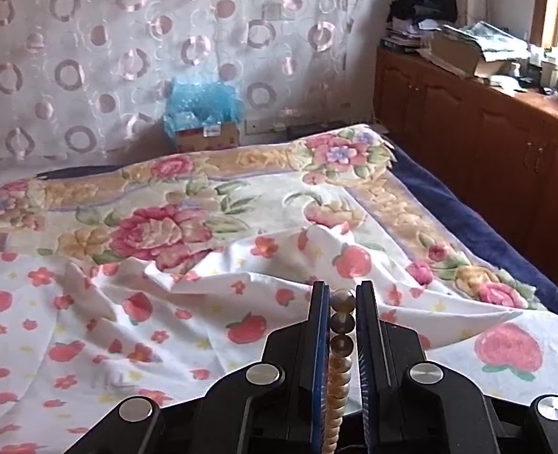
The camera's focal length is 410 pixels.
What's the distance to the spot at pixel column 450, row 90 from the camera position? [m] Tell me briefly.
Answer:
Approximately 1.61 m.
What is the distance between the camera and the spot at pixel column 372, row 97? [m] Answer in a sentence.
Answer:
The depth is 2.18 m.
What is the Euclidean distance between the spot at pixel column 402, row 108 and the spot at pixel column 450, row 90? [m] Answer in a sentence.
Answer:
I get 0.39 m.
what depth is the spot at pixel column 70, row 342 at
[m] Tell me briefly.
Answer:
Around 0.70 m.
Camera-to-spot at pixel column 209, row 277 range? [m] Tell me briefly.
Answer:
Close to 0.81 m.
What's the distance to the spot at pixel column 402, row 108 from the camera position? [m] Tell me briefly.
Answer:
About 1.98 m.
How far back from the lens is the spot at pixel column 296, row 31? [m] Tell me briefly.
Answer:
1.84 m.
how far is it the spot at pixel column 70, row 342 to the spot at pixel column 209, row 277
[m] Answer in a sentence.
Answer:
The distance is about 0.31 m.
